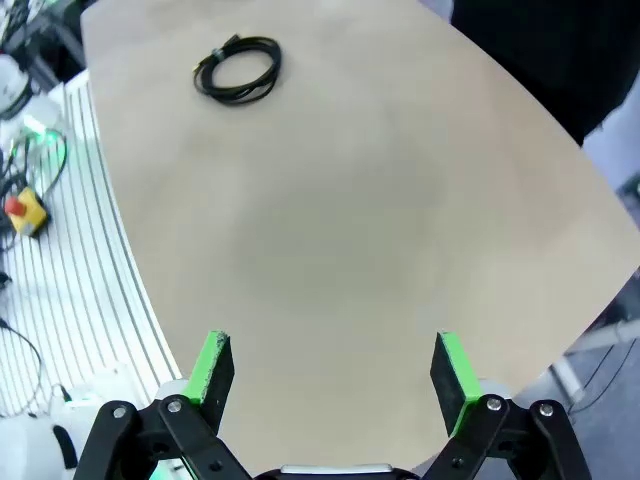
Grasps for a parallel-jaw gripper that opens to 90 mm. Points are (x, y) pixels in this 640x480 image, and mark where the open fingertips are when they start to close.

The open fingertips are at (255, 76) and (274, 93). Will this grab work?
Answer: Yes

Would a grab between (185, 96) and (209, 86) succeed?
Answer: No

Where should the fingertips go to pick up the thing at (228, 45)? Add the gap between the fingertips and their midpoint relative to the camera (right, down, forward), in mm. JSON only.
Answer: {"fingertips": [[196, 86], [220, 76]], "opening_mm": 39, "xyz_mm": [-171, -256, 495]}

